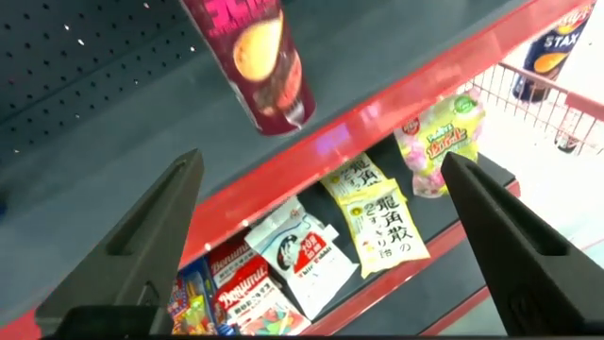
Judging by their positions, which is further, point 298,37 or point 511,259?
point 298,37

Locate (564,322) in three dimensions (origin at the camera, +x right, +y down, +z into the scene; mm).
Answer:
(57, 32, 67)

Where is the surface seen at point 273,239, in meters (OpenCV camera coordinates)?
(-0.061, 0.135, 0.658)

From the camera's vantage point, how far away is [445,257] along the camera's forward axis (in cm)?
95.4

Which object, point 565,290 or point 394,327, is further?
point 394,327

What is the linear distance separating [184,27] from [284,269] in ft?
1.51

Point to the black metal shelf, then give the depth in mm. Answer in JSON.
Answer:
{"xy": [378, 65], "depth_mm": 313}

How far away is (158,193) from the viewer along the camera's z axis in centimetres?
9.8

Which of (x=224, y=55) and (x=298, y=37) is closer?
(x=224, y=55)

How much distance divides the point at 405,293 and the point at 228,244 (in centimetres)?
56.0

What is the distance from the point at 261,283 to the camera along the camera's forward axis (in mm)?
611

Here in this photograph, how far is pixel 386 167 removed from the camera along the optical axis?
0.74 m

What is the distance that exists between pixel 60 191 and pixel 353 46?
15.28 inches

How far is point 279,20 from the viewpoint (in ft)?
0.76

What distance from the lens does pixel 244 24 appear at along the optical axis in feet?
0.71

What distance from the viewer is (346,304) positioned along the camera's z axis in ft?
1.95

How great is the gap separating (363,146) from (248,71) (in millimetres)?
130

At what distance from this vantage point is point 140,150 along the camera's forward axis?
36.7 cm
